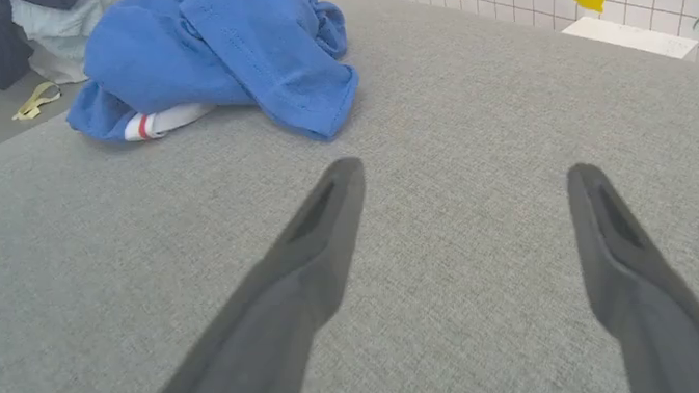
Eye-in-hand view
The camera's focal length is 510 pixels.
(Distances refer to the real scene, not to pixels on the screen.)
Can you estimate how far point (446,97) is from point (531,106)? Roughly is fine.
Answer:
6 centimeters
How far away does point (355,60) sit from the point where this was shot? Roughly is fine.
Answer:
41 centimeters
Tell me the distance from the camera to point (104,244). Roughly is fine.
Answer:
31 centimeters
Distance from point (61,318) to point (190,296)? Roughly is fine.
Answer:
7 centimeters
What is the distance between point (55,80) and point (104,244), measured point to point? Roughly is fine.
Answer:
140 centimeters
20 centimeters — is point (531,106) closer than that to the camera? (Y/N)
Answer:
N
